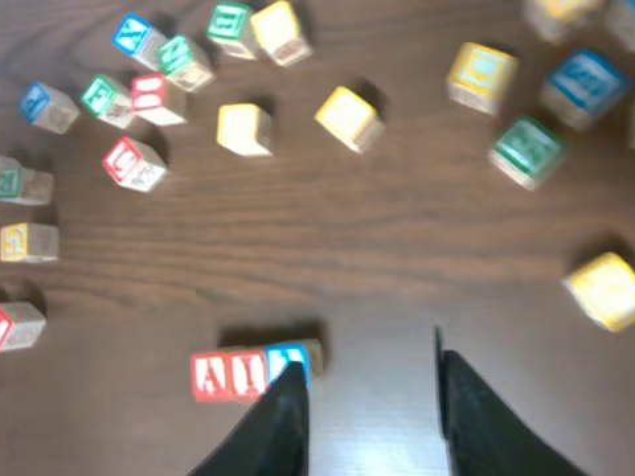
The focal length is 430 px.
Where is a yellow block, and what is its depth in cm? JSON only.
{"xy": [13, 233], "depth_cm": 37.1}
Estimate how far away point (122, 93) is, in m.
0.364
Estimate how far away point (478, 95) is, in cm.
28.6
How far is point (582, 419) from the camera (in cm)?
27.1
